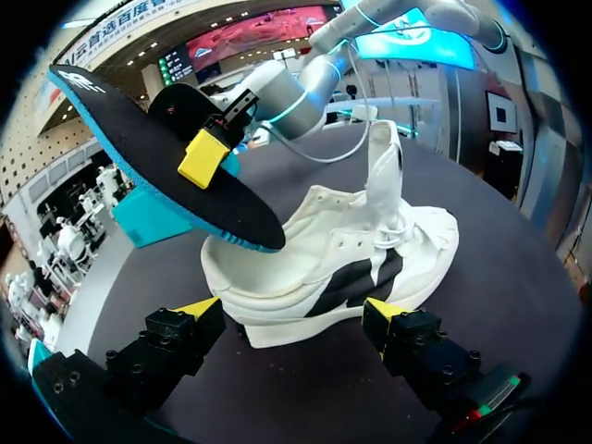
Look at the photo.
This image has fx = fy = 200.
### How much distance lies between the surface at x=452, y=200 and the surface at x=347, y=160, point to point? A rough figure will do.
12 in.

### How far into the scene is the surface at x=401, y=289, counting from the camera? A rough figure will do.
6 in.

### Please tell me the depth of the surface at x=387, y=328 as seen from the camera. A rough figure will do.
3 in.

### More than 27 in between the camera and the surface at x=150, y=199?
No.

